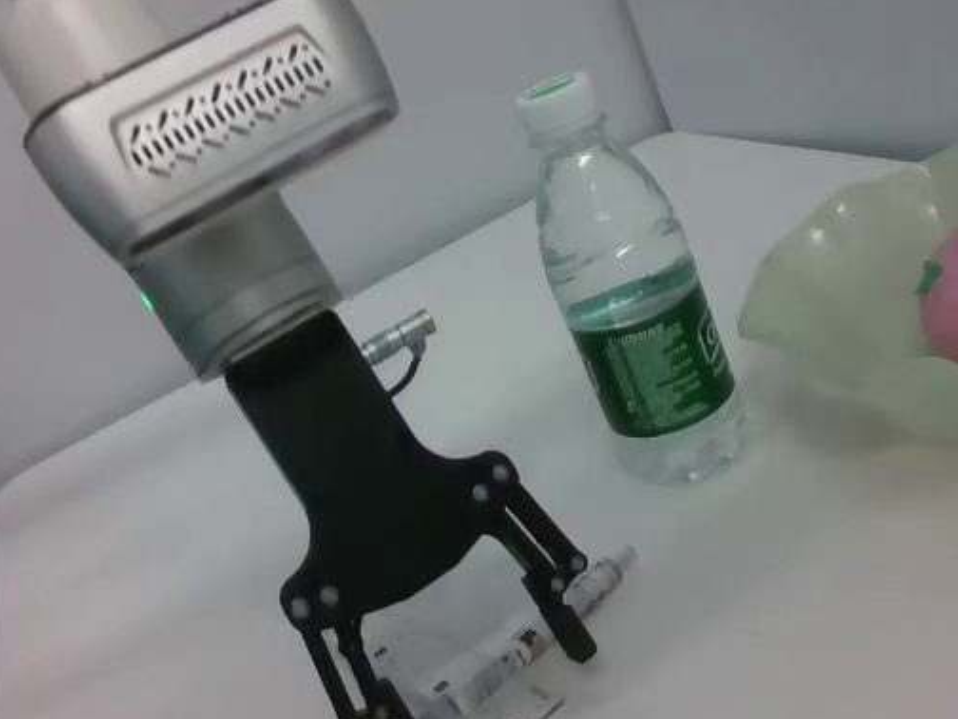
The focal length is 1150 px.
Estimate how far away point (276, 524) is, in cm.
60.3
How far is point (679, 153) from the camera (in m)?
0.902
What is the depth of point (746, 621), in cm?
40.4
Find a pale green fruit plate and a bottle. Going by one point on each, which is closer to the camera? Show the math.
Pale green fruit plate: pixel (833, 301), depth ~ 52.3 cm
Bottle: pixel (613, 244), depth ~ 45.5 cm
Depths: 45.5 < 52.3
Answer: bottle
